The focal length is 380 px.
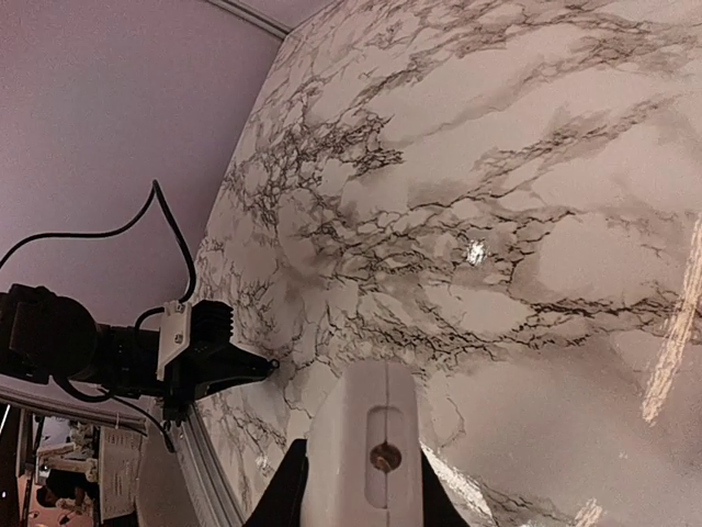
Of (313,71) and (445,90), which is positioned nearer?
(445,90)

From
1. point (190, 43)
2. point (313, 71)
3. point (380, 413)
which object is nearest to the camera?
point (380, 413)

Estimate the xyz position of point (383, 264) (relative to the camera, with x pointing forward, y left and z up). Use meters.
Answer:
(0.276, -0.030, -0.002)

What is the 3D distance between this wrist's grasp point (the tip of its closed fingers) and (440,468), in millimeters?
124

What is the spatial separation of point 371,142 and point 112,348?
29.6 centimetres

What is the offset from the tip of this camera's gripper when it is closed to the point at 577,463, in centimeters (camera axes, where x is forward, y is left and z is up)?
(3.5, -10.2, -3.9)

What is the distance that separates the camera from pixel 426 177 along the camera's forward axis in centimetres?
26.4

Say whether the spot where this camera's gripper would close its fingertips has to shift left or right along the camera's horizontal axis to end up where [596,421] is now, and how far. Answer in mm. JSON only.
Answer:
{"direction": "right", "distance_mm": 109}

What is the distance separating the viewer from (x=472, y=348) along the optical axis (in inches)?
7.71

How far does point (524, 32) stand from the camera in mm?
215

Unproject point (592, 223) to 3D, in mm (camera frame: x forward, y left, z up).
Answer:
(157, -122, 18)

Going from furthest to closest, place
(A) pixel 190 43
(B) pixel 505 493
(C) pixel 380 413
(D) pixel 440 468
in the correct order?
(A) pixel 190 43
(D) pixel 440 468
(B) pixel 505 493
(C) pixel 380 413

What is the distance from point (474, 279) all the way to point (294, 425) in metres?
0.20

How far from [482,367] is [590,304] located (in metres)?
0.07

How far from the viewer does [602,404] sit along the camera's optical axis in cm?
13.0

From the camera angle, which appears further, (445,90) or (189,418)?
(189,418)

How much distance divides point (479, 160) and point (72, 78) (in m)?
0.80

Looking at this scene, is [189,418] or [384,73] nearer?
[384,73]

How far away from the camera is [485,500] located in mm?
157

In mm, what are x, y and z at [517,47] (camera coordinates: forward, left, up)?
(219, -124, 150)

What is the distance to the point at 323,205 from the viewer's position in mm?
373

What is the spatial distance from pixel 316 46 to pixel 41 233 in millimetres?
654

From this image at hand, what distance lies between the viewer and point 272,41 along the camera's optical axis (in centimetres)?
79.0

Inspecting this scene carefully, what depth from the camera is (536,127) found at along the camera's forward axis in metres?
0.20

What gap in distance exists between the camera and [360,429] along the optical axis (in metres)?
0.06

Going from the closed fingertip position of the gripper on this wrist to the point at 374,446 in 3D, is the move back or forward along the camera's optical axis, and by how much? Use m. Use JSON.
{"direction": "back", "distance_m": 0.036}

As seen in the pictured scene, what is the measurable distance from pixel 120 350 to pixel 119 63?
662mm
